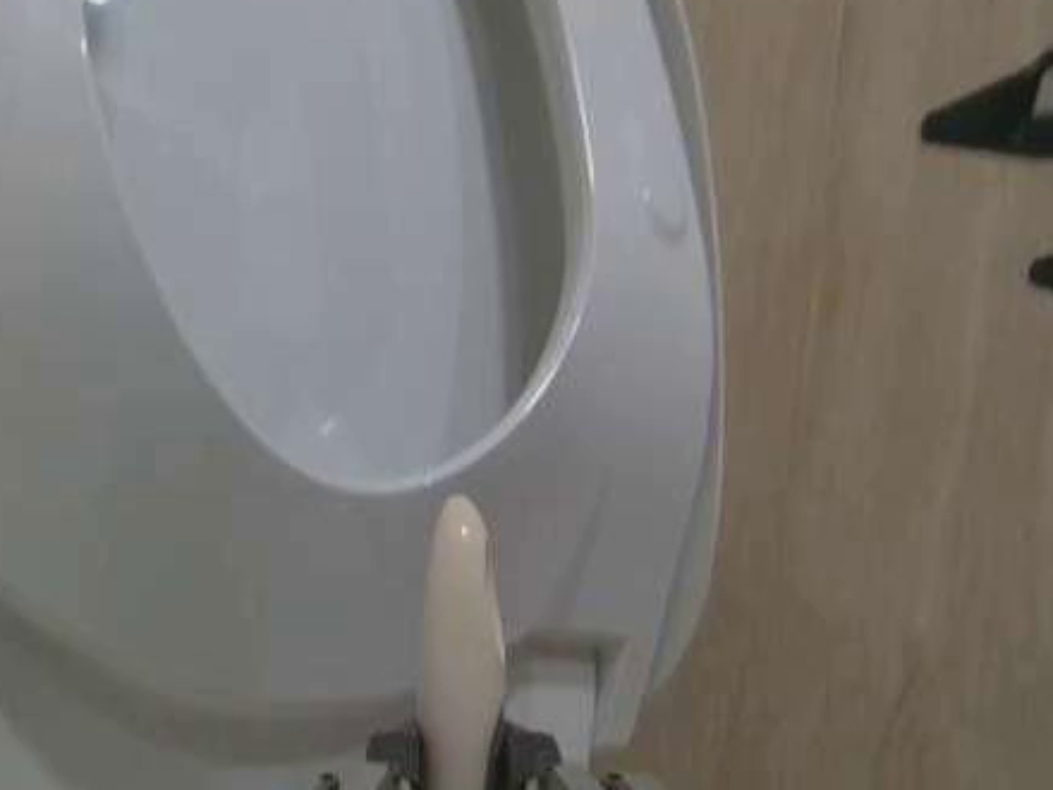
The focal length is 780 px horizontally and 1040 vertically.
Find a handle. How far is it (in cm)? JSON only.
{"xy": [460, 621], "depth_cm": 18.7}
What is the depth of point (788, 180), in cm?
71.3
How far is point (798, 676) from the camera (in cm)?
65.3
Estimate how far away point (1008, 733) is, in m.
0.525
